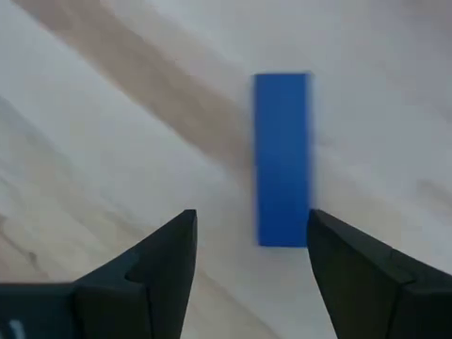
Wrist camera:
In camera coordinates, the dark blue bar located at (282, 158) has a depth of 13 cm.
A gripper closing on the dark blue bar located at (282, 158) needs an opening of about 2 cm.
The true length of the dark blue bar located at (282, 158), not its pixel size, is 7 cm.
